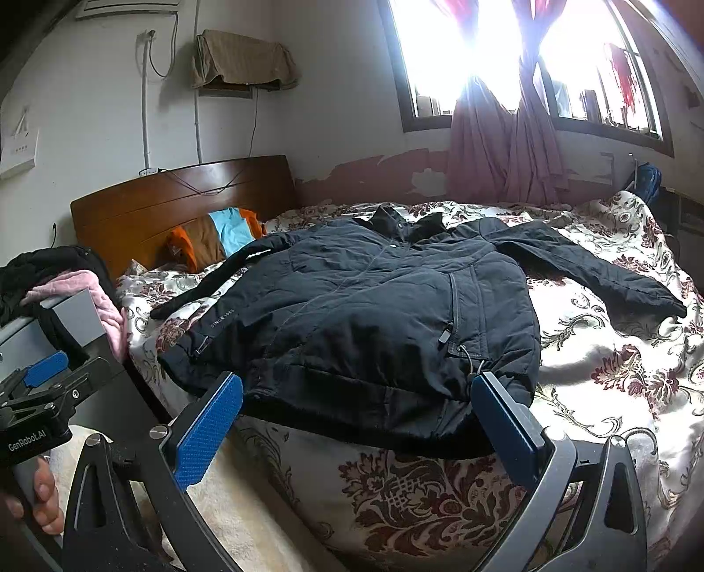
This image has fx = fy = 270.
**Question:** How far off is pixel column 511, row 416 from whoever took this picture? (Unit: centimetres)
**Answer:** About 7.4 centimetres.

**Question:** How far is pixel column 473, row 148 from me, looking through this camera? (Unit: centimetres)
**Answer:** About 115.7 centimetres.

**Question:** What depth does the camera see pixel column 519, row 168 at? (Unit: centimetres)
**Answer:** About 106.7 centimetres.

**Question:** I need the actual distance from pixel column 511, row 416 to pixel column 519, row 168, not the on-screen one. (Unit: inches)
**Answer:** About 56.5 inches.

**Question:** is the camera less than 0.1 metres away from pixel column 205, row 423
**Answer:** Yes.

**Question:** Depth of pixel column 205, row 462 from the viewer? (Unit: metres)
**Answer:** About 0.069 metres.

